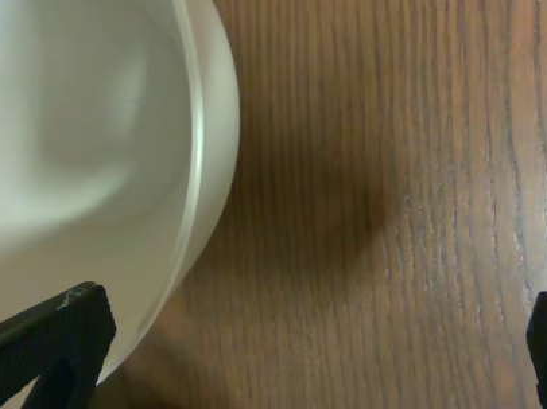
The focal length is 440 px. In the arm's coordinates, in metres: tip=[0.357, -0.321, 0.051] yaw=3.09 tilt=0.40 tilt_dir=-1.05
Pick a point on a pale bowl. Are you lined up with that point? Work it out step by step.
Pale bowl: at (22, 127)
Spot straight below the gripper: (352, 249)
Offset right in the picture ≈ -0.135 m
Offset up in the picture ≈ 0.042 m
Picture right, in the arm's axes = (cos(yaw), sin(yaw)) = (cos(3.09), sin(3.09)) = (-0.999, 0.052)
Picture up, in the arm's axes = (-sin(yaw), cos(yaw)) = (-0.052, -0.999)
Move = offset right * picture right + offset up * picture up = -0.135 * (-0.999, 0.052) + 0.042 * (-0.052, -0.999) = (0.133, -0.049) m
Target = tip + move = (0.357, -0.321) + (0.133, -0.049) = (0.490, -0.370) m
Length of the move = sqrt(0.133^2 + (-0.049)^2) = 0.142 m
Lined up (within 0.02 m)? 0.142 >= 0.02, so no
